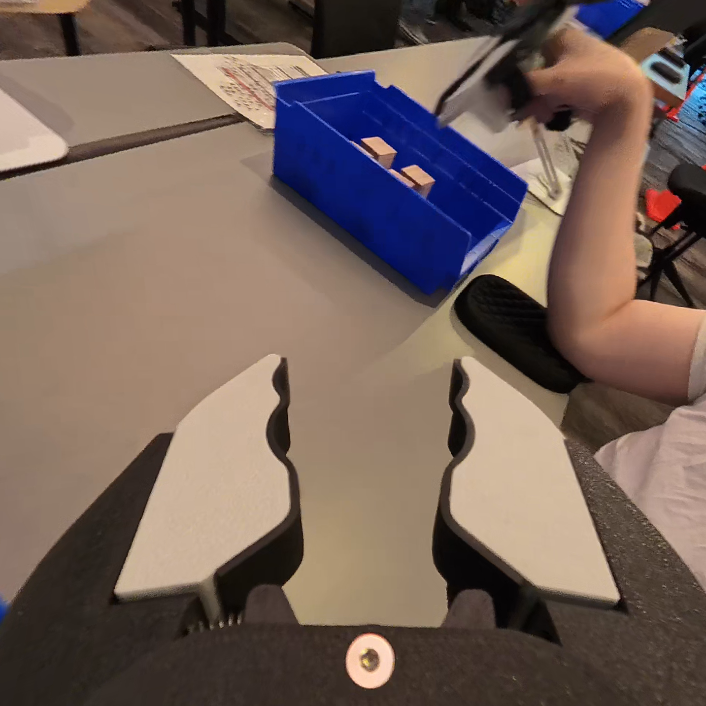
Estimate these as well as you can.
### which is nearer, the spot at (616, 22) or the spot at (110, 243)
spot at (110, 243)

### Relative to the camera, is the spot at (238, 218) farther off than the spot at (206, 524)? Write 1 for yes and 0 for no.
1

### What is the distance between the camera and the spot at (171, 434) (cm)?
9.2

### Estimate how far from the lens the spot at (159, 117) is. [cm]
54.0

### Give me the range from the camera to the spot at (593, 275). [cm]
43.9

